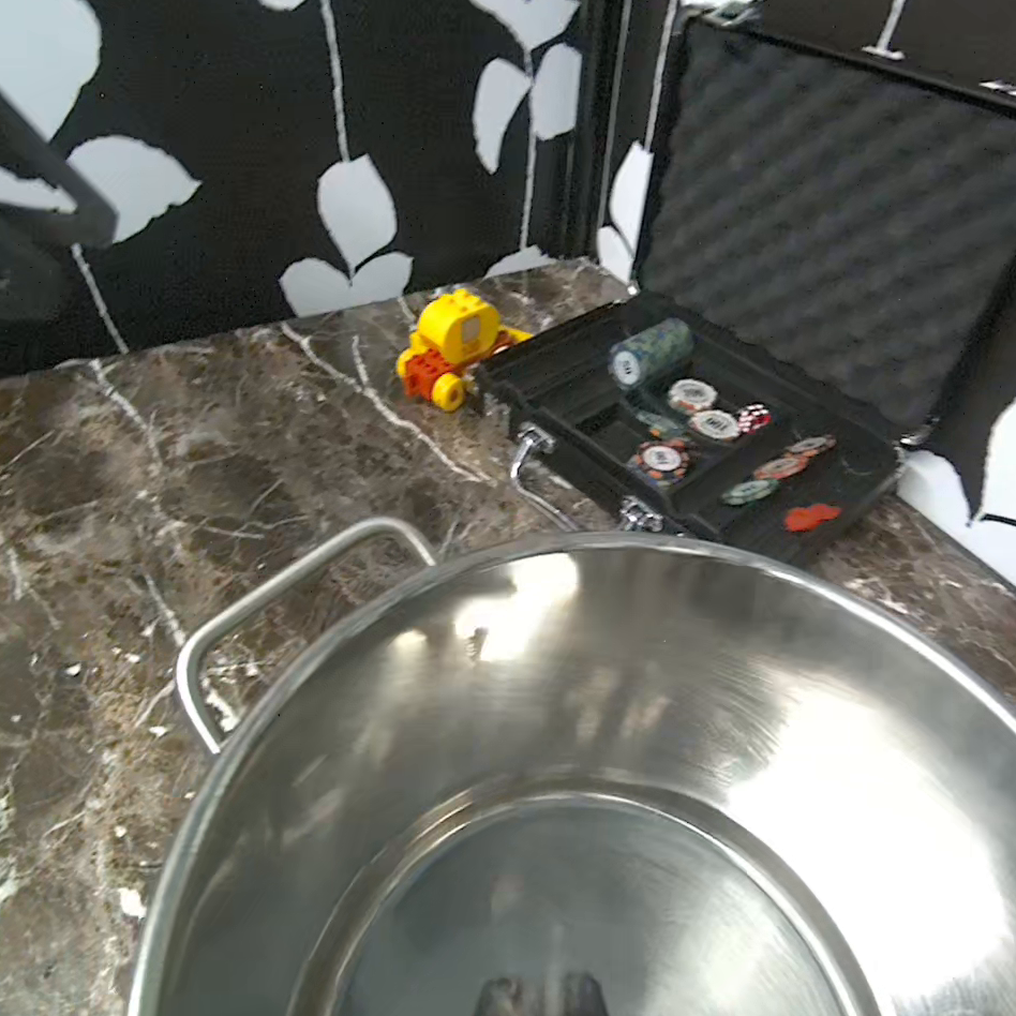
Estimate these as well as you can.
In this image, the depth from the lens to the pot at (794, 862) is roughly 35cm.
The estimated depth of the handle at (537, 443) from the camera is 54cm.
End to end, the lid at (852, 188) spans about 30cm.
